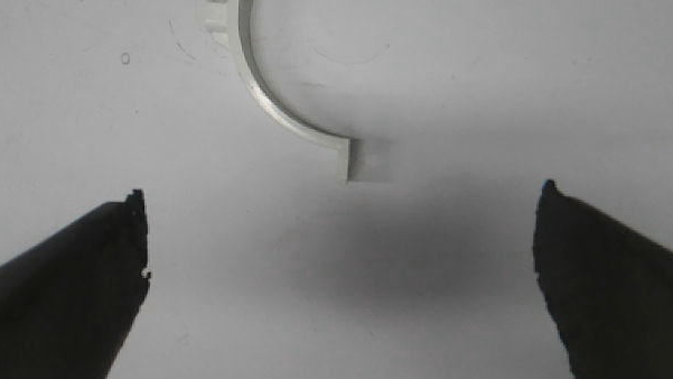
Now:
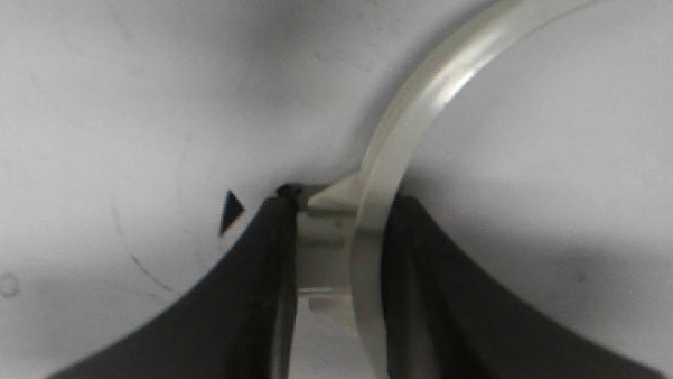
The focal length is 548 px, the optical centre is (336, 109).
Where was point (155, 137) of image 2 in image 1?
out of view
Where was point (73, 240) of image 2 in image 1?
[152, 35]
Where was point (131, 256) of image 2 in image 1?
[176, 42]
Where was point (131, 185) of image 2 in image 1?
[176, 10]
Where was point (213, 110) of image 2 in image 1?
out of view
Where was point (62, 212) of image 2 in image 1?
[147, 23]
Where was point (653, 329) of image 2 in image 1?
[426, 68]
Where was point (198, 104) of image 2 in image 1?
out of view
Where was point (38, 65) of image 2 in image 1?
out of view
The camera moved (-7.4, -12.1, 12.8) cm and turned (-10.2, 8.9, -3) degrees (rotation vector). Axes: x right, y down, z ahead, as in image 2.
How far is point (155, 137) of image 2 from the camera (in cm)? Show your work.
Same point in image 1: out of view, so can't triangulate
Depth by eye ≈ 12.2 cm
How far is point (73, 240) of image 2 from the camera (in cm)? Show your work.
Same point in image 1: (152, 35)
Lens distortion: small
Without the rotation = (152, 35) rotated by (10.2, -8.9, 3) degrees = (47, -90)
Shift in y = -90 - 240 = -330 px
Pixels from centre = -90 - 109 = -199 px
Depth = (focal length × move down - pixels from centre × move ahead) / shift = (548 × (-12.1) - (-199) × 12.8) / (-330) = (-6630.8 - (-2547.2)) / (-330) = -4083.6 / (-330) = 12.4 cm
